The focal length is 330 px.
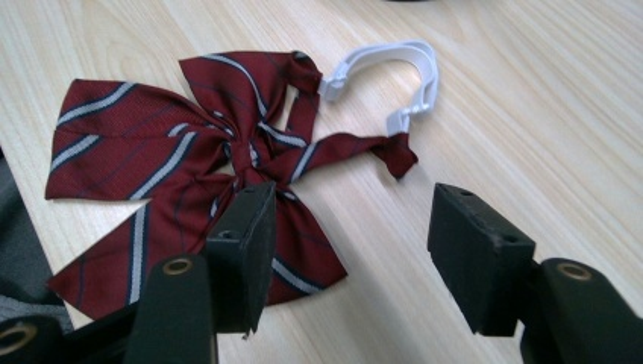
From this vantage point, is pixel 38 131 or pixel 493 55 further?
pixel 493 55

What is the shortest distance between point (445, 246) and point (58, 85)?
0.20 m

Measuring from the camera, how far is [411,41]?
0.577 ft

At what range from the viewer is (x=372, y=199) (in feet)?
0.52

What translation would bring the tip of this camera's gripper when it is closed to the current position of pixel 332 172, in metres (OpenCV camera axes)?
(-0.003, -0.011, 0.049)

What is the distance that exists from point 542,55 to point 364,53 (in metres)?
0.11

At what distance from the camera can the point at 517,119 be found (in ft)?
0.57

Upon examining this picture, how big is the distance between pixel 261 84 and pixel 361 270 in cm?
10.6

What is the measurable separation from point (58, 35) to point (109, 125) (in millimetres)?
73

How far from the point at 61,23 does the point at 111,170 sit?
103 millimetres

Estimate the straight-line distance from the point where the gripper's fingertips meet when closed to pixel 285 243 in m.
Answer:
0.04

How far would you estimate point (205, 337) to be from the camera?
50mm

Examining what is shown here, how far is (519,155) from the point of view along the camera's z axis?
0.17 meters

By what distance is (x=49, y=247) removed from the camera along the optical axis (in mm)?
146

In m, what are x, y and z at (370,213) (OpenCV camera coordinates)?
(0.023, 0.015, 0.155)

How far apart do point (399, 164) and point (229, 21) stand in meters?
0.13

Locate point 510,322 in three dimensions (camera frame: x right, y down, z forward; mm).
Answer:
(41, 31, 72)

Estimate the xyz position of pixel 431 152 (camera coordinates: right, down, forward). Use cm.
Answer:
(5.6, -1.5, 16.6)

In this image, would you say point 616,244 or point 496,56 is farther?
point 496,56

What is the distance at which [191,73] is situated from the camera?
0.17 metres

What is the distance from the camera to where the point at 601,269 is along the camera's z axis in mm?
151

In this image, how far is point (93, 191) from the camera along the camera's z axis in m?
0.15

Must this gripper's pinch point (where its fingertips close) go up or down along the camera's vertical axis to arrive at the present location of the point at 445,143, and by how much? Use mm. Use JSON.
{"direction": "up", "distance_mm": 26}

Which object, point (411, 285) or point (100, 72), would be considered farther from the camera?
point (100, 72)

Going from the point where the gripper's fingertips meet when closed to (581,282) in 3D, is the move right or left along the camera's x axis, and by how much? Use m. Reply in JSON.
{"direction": "right", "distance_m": 0.040}
